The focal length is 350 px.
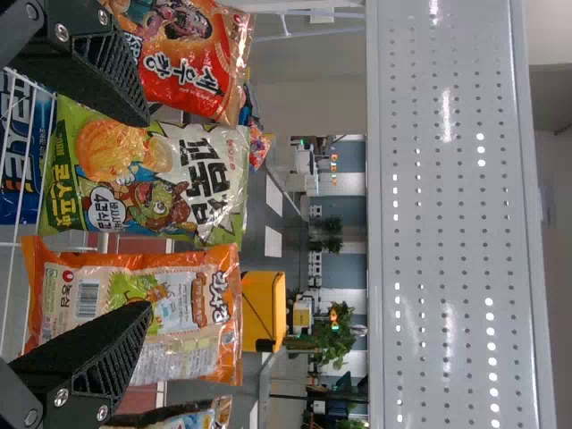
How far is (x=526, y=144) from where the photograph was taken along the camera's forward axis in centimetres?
39.5

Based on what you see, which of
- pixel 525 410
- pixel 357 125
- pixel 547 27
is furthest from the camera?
pixel 357 125

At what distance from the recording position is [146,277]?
0.360m

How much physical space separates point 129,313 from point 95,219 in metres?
0.265

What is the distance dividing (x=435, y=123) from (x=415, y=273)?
0.177 m

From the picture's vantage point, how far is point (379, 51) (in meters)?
0.436

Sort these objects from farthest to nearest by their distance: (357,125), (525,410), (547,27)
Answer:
(357,125) → (547,27) → (525,410)

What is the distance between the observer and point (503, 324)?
37.5 centimetres

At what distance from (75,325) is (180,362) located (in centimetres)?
11.0

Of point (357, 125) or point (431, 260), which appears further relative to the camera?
point (357, 125)

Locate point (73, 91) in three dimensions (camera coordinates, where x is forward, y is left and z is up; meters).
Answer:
(0.123, 0.076, 0.043)

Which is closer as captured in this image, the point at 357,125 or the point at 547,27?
the point at 547,27

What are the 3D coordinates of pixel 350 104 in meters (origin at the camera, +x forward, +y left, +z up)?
(1.972, -0.340, 0.609)

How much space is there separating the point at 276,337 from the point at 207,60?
316.7 centimetres

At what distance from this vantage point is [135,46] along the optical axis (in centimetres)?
40.5

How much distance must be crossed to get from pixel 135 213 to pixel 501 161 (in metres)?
0.411

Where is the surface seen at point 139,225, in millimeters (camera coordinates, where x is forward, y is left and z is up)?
(383, 164, -14)

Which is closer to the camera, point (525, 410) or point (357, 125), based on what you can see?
point (525, 410)

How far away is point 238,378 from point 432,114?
15.30 inches

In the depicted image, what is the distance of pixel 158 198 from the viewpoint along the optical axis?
388 mm

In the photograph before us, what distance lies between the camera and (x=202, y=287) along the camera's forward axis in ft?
1.273

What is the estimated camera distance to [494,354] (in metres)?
0.373

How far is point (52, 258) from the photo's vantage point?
13.00 inches
